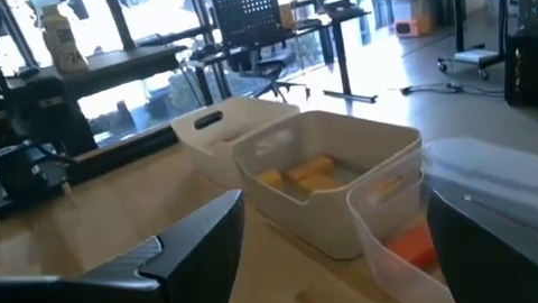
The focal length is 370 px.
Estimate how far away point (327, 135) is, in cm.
49.3
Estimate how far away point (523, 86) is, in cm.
256.7
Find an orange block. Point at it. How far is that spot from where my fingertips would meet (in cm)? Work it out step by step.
Where the fingertips would meet: at (340, 204), depth ≈ 10.9 cm
Orange block: at (411, 247), depth ≈ 30.6 cm
Forward = object depth − fingertip depth = 30.6 − 10.9 = 19.7 cm
Right of the fingertips ≈ 7.9 cm
Down from the fingertips ≈ 7.0 cm
Straight-line distance = √(forward² + right² + down²) = √(19.7² + 7.9² + 7.0²) = 22.3 cm
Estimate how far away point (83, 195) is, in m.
0.60
